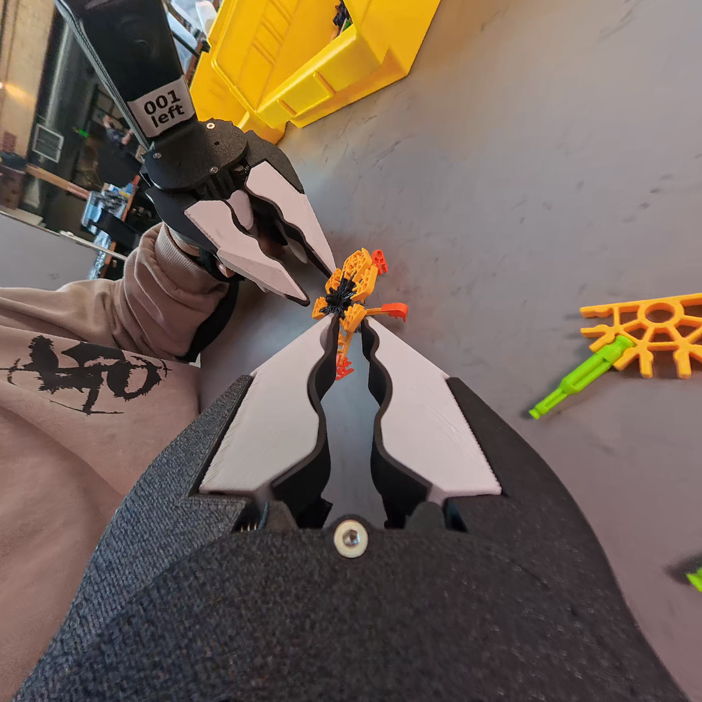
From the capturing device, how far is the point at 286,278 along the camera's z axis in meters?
0.181

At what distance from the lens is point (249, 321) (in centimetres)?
32.5

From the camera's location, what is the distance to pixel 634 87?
114 mm

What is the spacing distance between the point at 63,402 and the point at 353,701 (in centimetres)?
34.7

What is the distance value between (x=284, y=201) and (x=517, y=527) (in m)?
0.209

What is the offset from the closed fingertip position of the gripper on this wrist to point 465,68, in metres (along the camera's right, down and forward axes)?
(0.072, -0.162, 0.031)

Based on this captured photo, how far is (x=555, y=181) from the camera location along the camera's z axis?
0.126 metres

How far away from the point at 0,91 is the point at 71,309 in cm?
757.6

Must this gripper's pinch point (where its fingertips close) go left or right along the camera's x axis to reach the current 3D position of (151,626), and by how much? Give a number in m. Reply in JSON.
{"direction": "left", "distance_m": 0.029}

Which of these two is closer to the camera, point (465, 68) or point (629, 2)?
point (629, 2)

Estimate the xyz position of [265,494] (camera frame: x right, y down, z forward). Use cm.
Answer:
(-1.8, 3.1, 6.3)

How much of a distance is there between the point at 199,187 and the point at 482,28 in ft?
0.675

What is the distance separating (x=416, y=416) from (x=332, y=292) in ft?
0.333

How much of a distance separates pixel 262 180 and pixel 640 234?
0.205m

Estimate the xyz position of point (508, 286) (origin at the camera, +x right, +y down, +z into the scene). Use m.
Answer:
(0.069, -0.028, 0.128)

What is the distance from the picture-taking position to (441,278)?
0.155m

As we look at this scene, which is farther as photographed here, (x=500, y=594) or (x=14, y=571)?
(x=14, y=571)

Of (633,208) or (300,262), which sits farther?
(300,262)

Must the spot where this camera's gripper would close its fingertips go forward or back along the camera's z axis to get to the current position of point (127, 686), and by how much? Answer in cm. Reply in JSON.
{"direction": "back", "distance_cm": 11.5}

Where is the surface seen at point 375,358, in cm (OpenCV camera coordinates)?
(0.9, 0.3, 10.4)

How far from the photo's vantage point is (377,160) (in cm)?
22.8

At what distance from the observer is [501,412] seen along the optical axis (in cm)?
11.7

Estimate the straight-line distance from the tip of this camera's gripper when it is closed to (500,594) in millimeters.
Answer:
121

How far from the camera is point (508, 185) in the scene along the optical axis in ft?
0.464

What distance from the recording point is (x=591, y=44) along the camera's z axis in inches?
5.14

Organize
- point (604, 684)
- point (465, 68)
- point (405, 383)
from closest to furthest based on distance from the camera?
point (604, 684), point (405, 383), point (465, 68)

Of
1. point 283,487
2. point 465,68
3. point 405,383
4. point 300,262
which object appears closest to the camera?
point 283,487
